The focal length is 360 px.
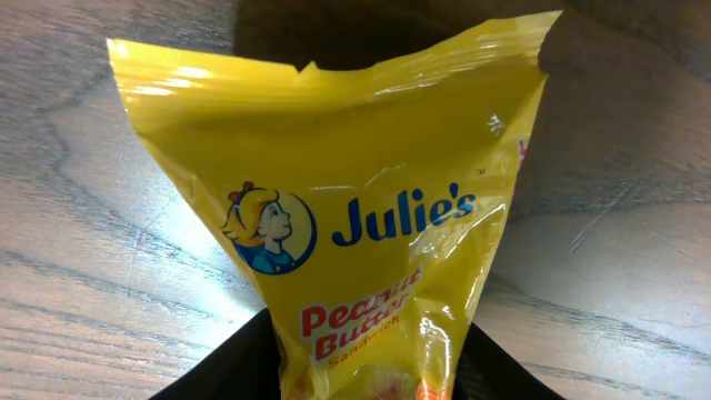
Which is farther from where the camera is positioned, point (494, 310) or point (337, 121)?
point (494, 310)

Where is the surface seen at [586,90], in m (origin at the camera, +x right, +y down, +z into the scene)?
(0.047, -0.023, 0.074)

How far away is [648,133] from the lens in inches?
3.11

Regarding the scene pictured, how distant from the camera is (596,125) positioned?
0.255ft

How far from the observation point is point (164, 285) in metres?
0.089

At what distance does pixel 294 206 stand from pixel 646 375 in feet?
0.409

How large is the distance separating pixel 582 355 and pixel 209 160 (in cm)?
11.5

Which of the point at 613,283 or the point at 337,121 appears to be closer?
the point at 337,121

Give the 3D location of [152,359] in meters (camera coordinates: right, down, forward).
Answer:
(-0.057, 0.044, 0.099)

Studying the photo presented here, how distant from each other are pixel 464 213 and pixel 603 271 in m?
0.056

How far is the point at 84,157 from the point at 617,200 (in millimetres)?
120

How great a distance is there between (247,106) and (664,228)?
103 mm

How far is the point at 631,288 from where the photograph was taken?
0.318 ft

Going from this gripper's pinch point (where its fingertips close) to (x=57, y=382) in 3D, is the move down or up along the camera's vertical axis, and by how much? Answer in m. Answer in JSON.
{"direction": "down", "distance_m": 0.018}

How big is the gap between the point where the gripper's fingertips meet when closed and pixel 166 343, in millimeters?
51

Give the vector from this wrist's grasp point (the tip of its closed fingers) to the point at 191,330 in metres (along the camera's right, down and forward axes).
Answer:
(-0.043, 0.001, 0.000)

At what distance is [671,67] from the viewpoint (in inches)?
2.89

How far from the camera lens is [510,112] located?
66mm

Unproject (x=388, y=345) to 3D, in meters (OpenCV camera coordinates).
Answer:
(0.006, 0.028, 0.069)

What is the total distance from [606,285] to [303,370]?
0.271ft

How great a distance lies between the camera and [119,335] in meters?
0.095

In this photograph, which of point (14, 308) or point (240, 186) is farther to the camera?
point (14, 308)

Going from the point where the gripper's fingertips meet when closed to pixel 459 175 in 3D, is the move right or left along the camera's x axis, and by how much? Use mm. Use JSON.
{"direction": "right", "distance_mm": 19}

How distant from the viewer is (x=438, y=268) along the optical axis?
67 mm

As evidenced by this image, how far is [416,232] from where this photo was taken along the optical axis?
0.064 metres
